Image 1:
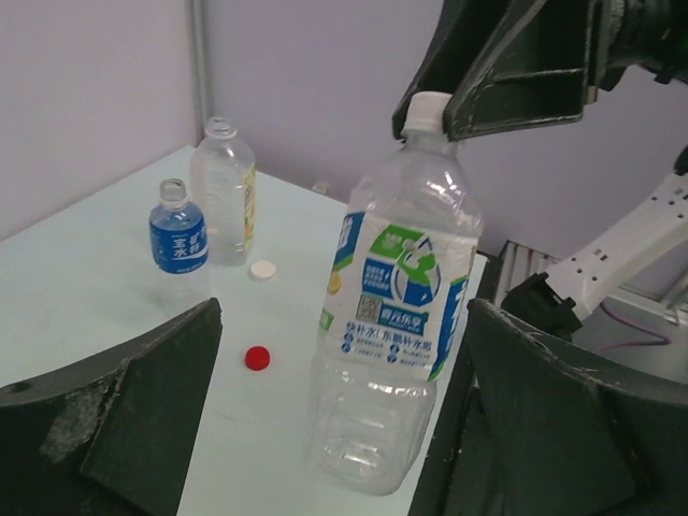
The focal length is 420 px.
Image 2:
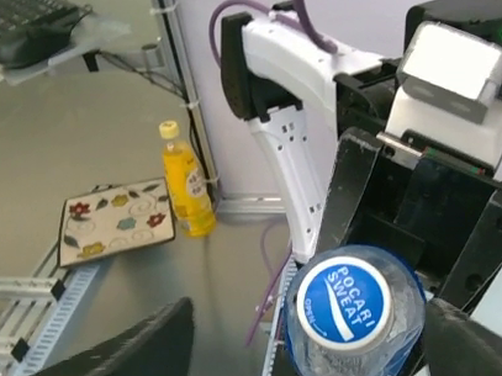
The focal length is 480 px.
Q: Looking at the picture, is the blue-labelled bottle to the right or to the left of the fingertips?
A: right
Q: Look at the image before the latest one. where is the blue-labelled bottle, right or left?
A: left
